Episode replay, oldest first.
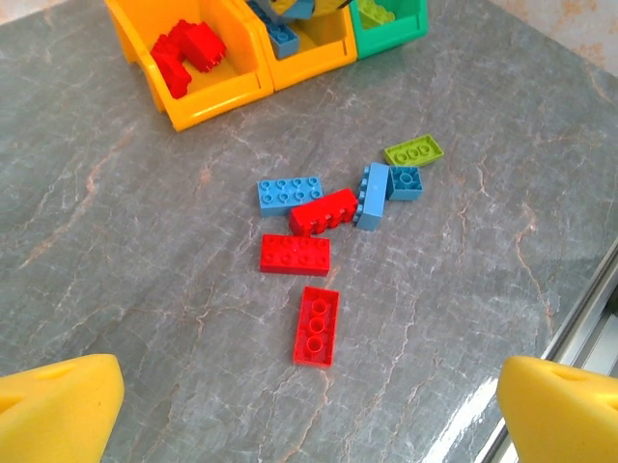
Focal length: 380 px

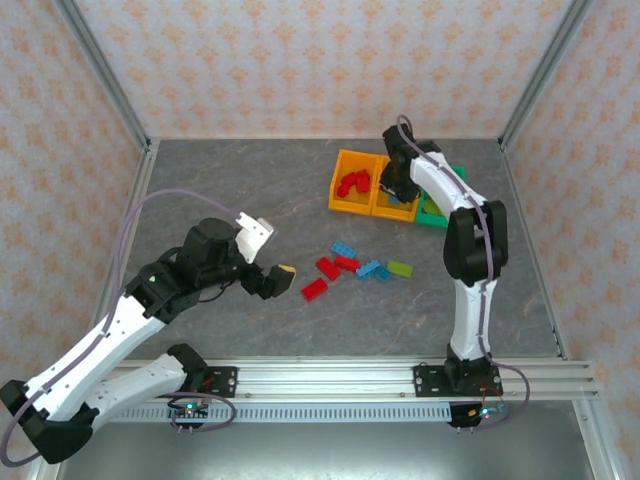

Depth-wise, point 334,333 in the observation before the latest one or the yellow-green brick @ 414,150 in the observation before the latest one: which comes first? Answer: point 334,333 in the observation before the latest one
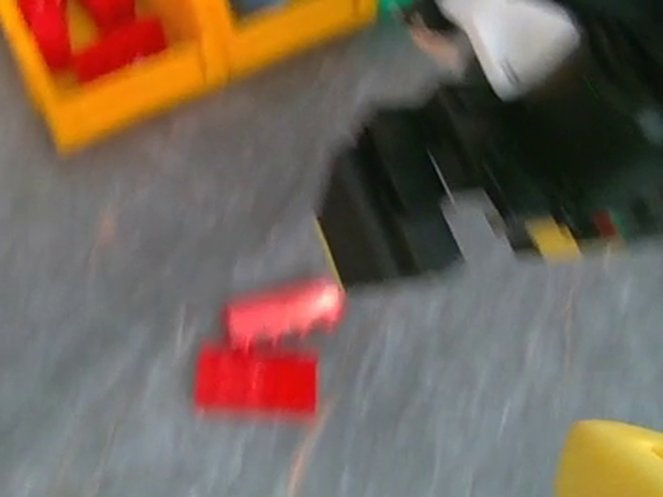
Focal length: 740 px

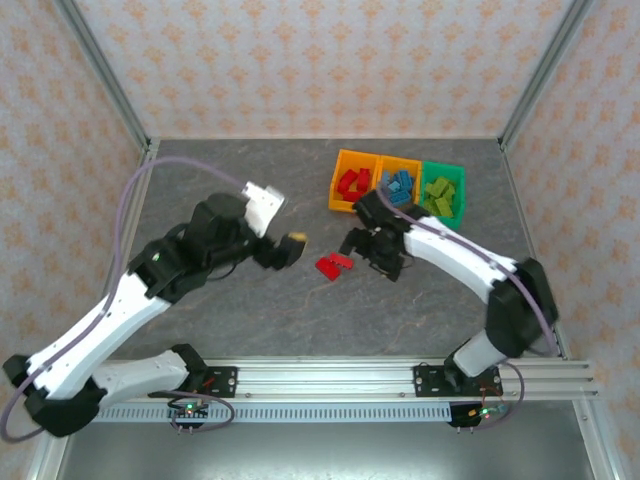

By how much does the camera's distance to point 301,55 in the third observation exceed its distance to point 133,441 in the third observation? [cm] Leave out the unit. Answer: 13.8
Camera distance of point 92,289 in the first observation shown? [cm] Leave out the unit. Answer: 33.4
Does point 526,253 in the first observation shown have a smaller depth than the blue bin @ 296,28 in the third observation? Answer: Yes.
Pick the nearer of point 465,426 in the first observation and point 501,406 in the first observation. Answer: point 501,406 in the first observation
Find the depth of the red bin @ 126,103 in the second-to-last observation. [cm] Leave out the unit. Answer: 43.8
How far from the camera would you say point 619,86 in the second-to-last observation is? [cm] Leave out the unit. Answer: 23.3
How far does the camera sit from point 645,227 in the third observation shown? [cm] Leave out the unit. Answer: 28.8
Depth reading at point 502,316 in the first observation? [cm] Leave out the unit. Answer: 36.5
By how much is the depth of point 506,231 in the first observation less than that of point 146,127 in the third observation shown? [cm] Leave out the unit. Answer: 6.5
